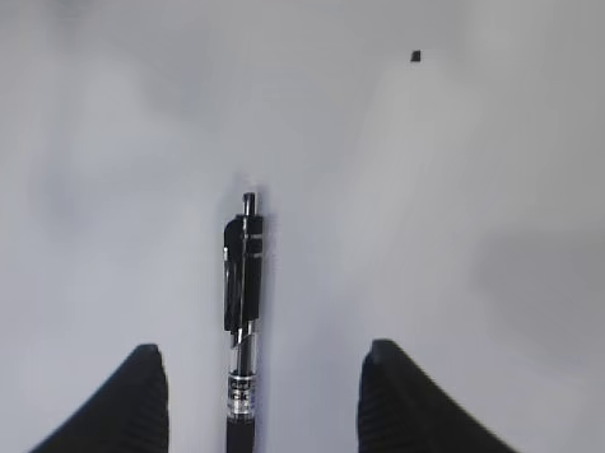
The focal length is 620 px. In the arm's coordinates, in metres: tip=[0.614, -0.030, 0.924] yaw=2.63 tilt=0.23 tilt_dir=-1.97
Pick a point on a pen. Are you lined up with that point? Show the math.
Pen: at (243, 355)
Going straight down, the gripper lands at: (261, 228)
Error right in the picture ≈ -0.007 m
Error up in the picture ≈ -0.051 m
Picture right, in the arm's axes = (cos(yaw), sin(yaw)) = (cos(2.63), sin(2.63)) = (-0.872, 0.490)
Picture up, in the arm's axes = (-sin(yaw), cos(yaw)) = (-0.490, -0.872)
Move = error right × picture right + error up × picture up = -0.007 × (-0.872, 0.490) + (-0.051) × (-0.490, -0.872) = (0.031, 0.041) m
Target = tip + move = (0.614, -0.030) + (0.031, 0.041) = (0.645, 0.011) m
Distance to move = √(0.031² + 0.041²) = 0.051 m
Lined up (within 0.02 m)? 0.051 ≥ 0.02, so no
